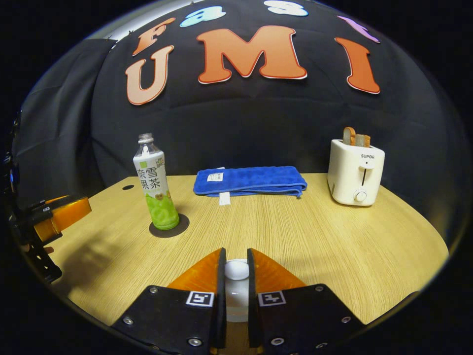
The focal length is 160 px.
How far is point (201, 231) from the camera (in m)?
0.316
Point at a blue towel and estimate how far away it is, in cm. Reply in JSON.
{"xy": [275, 180], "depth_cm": 51.2}
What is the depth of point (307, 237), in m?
0.264
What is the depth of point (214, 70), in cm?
45.6
